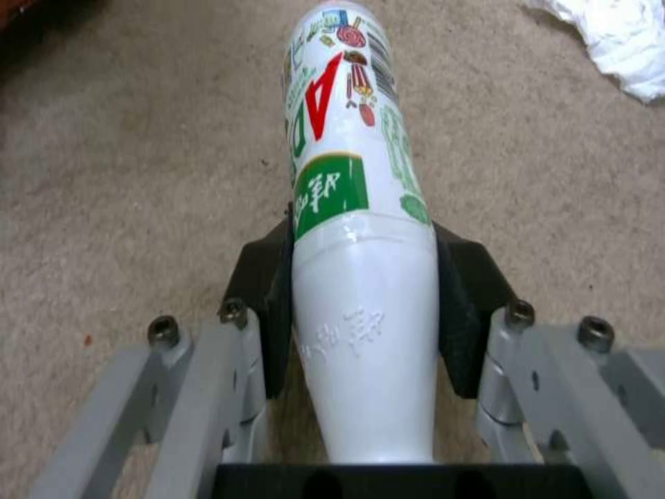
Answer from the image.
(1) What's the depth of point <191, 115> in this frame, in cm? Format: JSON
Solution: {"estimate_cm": 18}
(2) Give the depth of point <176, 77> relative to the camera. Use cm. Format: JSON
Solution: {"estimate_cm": 19}
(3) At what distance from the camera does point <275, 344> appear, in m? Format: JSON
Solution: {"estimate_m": 0.09}
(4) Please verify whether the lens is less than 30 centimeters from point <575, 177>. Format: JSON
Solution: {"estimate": true}
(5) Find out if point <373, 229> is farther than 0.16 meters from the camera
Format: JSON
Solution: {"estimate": false}
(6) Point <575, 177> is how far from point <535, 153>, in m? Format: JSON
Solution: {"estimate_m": 0.02}
